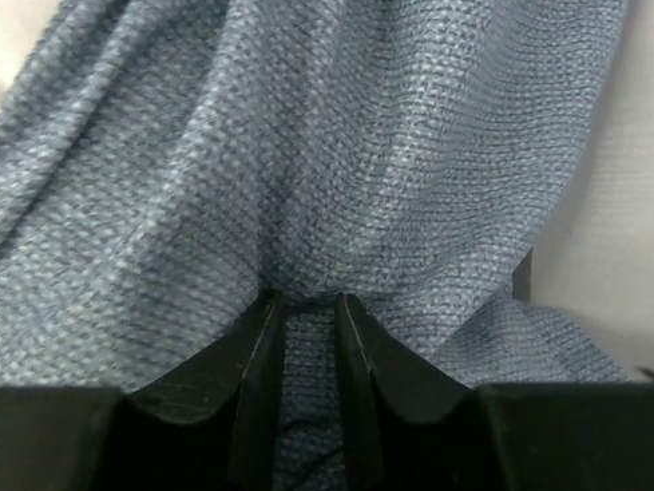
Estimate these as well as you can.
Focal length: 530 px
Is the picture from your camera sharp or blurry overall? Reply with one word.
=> Blurry
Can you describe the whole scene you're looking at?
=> A grey-blue piece of textured, knit-looking fabric lies in loose folds and fills most of my view. My two black gripper fingers reach in from the bottom, close to the cloth. A pale surface shows along the right side and in the upper left corner.
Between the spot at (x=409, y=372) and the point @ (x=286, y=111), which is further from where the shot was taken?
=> It's the point @ (x=286, y=111).
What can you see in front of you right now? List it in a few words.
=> Grey-blue knit fabric, black gripper fingers, pale surface
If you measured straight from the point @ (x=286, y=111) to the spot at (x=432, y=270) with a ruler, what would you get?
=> Approximately 6.0 cm.
